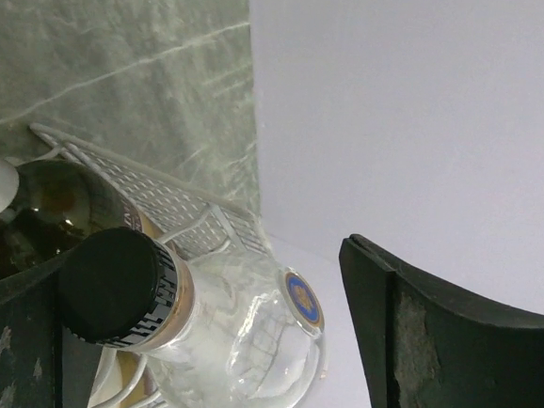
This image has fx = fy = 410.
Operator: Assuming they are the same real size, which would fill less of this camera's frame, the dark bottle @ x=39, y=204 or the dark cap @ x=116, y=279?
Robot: the dark bottle
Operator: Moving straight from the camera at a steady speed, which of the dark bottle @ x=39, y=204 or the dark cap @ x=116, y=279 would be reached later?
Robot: the dark bottle
